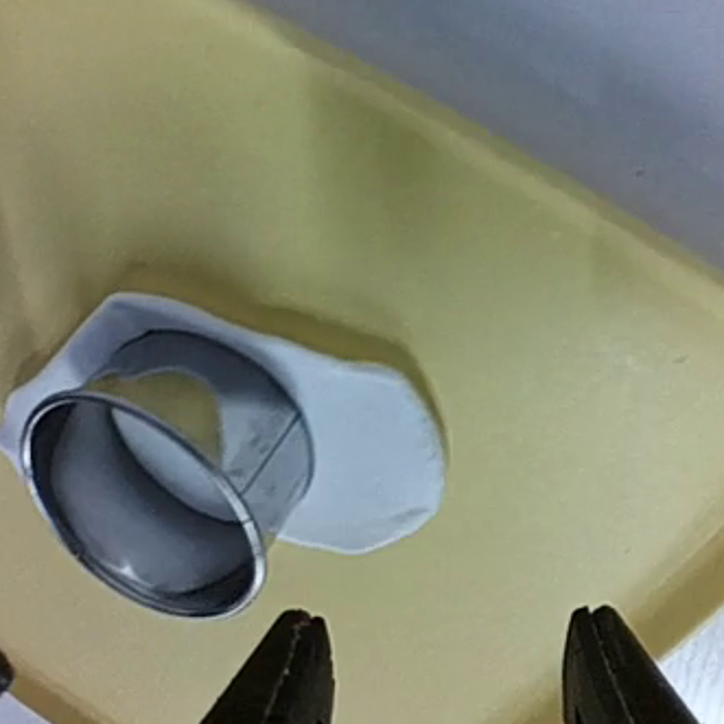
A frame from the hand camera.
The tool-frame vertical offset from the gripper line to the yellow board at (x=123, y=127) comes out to 5 cm up.
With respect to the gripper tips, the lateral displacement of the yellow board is 7 cm to the left.
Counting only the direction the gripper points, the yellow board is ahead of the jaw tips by 9 cm.
